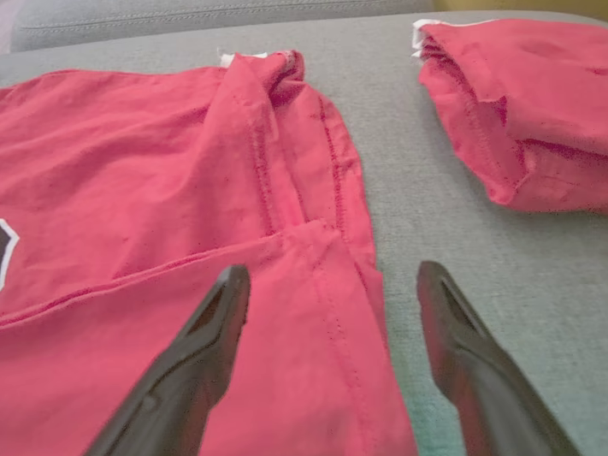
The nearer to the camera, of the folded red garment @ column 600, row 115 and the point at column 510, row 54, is the folded red garment @ column 600, row 115.
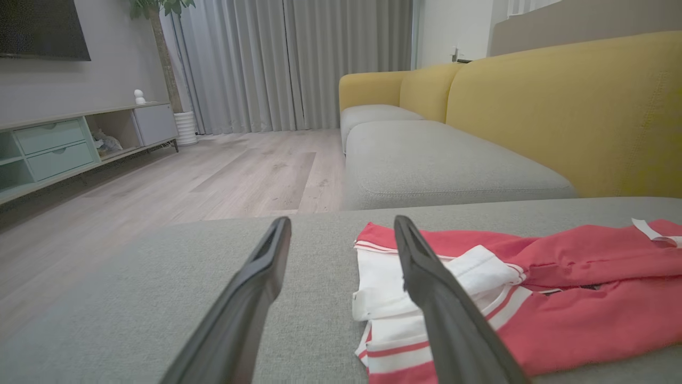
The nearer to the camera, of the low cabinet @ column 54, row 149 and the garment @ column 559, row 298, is the garment.
